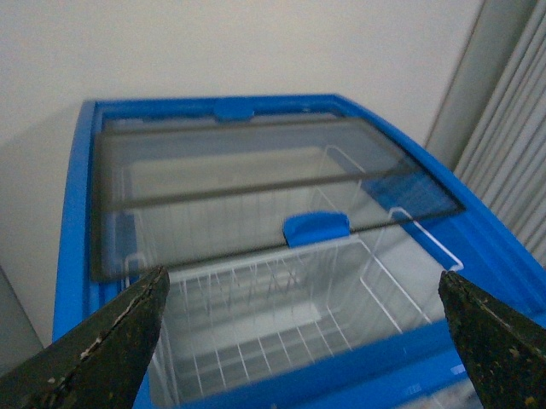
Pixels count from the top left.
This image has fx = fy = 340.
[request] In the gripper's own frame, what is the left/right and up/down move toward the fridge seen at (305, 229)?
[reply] The gripper should go 2.9 centimetres to the right and 14.3 centimetres down.
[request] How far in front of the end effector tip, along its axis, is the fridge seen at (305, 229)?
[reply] Around 24.5 centimetres forward.
